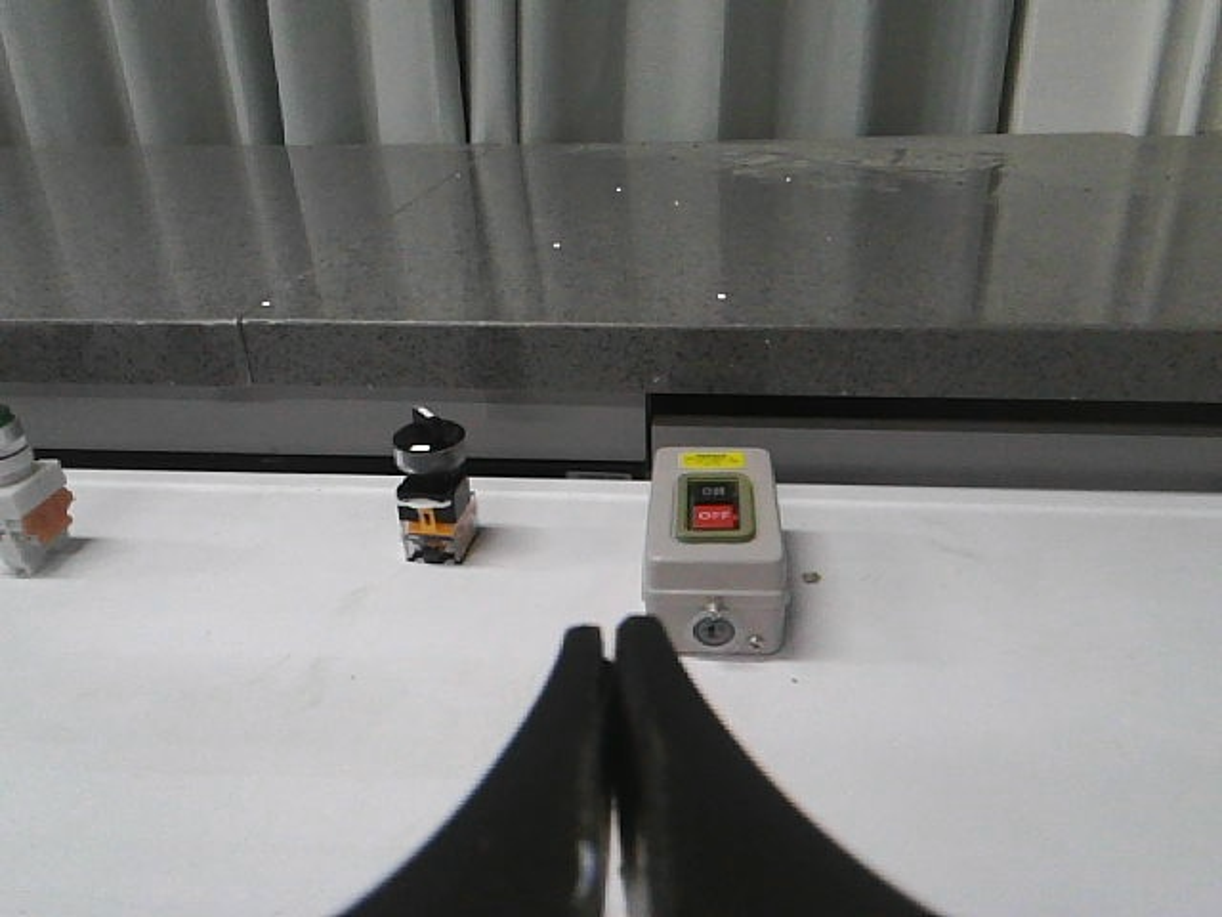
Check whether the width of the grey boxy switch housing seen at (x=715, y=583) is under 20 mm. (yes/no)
No
